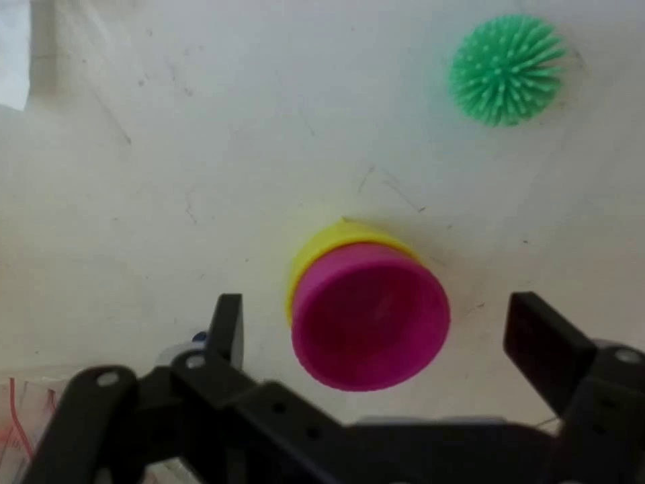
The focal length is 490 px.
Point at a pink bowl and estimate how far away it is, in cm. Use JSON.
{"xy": [373, 319], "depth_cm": 21.1}
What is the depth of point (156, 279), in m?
0.224
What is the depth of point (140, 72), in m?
0.185
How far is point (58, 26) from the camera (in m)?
0.176
